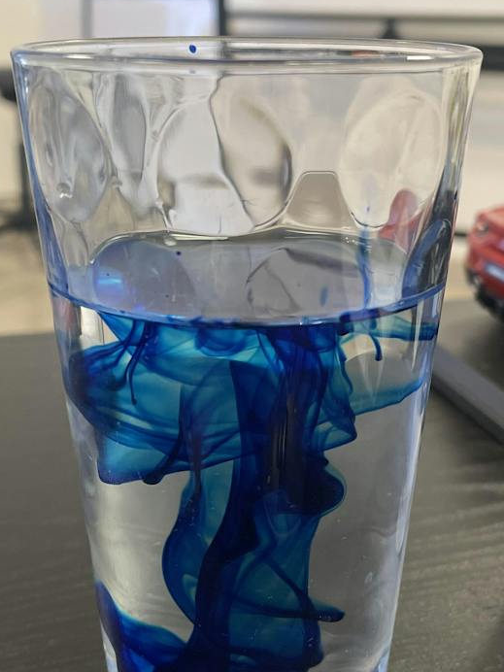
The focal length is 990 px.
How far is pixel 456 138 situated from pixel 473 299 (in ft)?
1.35

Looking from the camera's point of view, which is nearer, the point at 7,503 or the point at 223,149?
the point at 223,149

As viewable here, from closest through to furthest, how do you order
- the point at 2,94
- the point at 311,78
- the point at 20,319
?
the point at 311,78 < the point at 20,319 < the point at 2,94

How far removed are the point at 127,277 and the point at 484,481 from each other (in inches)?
9.7

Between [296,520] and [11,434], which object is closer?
[296,520]

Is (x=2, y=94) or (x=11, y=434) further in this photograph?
(x=2, y=94)

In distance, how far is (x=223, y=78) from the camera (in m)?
0.21

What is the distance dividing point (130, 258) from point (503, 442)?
0.28 metres

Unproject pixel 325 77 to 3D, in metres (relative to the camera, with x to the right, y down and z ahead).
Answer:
(0.02, -0.05, 0.21)

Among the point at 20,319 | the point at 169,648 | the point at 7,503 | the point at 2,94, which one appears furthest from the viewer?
the point at 2,94

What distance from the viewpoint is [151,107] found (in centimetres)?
22

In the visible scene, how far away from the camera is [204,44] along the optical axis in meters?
0.27

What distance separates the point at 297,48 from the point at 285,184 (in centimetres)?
3

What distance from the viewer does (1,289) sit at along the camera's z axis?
2303 mm

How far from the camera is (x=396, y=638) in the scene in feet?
1.07

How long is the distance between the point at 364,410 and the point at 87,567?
0.57 ft

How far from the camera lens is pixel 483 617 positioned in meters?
0.34

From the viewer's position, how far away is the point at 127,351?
0.78 ft

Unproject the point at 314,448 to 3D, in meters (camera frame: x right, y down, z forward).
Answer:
(0.01, 0.03, 0.23)

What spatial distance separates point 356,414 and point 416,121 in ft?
0.23

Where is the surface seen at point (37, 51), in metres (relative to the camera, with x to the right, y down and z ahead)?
(-0.05, -0.07, 0.24)

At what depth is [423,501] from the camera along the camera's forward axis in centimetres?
42

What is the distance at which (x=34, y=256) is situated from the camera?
2.56 metres
